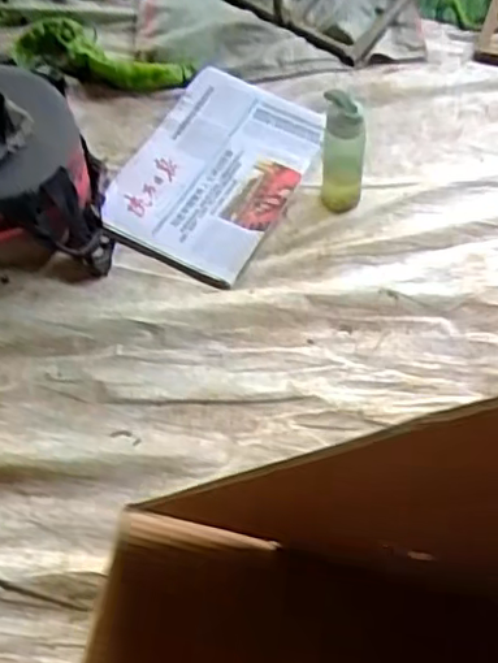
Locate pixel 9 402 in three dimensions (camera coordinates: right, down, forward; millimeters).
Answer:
(-360, 109, 1179)

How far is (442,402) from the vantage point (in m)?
1.14

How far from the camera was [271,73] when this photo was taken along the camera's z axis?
149.3cm

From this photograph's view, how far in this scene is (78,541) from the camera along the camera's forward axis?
106.2cm

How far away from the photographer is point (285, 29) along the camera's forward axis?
1.54 meters

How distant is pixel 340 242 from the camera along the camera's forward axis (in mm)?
1304

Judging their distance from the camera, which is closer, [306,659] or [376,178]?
[306,659]

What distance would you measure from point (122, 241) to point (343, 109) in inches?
16.71

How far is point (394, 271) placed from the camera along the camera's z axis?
1.25 meters

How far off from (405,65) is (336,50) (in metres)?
0.14

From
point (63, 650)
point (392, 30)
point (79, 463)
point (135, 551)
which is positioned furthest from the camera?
point (392, 30)

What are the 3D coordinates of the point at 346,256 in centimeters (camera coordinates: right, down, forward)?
(16.5, -12.4, 128.4)

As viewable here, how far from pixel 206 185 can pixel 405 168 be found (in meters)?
0.36

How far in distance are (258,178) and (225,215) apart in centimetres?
9.8

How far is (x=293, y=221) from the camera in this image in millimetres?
1338

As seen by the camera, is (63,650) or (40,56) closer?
(63,650)

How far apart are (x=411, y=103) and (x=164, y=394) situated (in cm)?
72.1

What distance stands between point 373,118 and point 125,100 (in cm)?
46.4

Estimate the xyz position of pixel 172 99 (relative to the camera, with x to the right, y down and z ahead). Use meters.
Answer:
(-0.139, -0.428, 1.464)

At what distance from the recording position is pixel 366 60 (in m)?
1.51

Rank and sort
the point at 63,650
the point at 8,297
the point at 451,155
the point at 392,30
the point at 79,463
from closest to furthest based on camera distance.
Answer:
the point at 63,650 < the point at 79,463 < the point at 8,297 < the point at 451,155 < the point at 392,30

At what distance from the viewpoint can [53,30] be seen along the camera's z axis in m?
1.52

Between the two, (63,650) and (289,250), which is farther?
(289,250)
